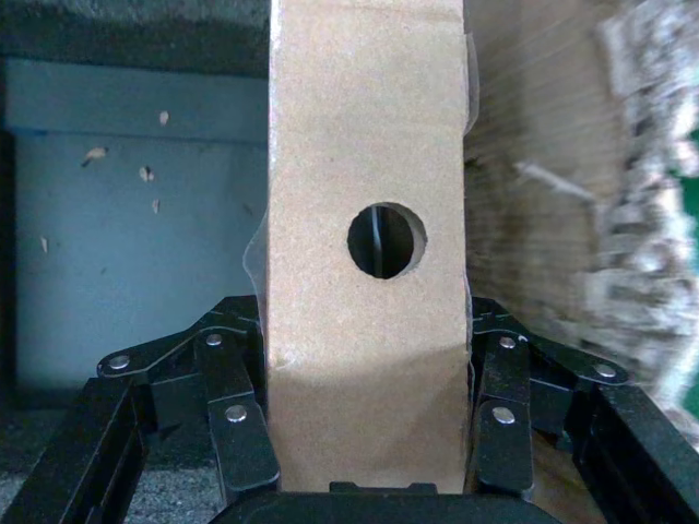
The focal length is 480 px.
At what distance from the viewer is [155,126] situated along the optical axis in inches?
11.12

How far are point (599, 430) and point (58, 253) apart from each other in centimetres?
30.2

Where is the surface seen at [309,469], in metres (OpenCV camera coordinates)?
(-0.010, 0.050, 0.114)

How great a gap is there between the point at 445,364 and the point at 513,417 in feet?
0.097

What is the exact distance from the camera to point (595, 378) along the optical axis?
10.7cm

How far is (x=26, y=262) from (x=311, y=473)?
262 mm

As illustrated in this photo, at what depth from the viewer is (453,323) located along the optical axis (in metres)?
0.120

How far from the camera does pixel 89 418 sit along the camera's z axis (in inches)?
3.44

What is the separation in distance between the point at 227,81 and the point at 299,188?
0.678ft

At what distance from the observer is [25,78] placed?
26.2 centimetres

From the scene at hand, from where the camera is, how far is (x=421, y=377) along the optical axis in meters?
0.118

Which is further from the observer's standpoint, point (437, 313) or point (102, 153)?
point (102, 153)

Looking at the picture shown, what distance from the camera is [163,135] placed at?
285 mm

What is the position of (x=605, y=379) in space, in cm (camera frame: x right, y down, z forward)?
(5.6, 2.6, 10.6)

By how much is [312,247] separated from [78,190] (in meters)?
0.238

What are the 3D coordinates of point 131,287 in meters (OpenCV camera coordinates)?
(-0.140, 0.017, 0.299)

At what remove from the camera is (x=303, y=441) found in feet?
0.373

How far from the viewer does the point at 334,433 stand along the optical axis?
0.377 feet

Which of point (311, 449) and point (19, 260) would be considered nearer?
point (311, 449)

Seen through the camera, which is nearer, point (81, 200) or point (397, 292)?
point (397, 292)

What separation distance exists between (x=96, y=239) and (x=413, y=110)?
0.811 ft
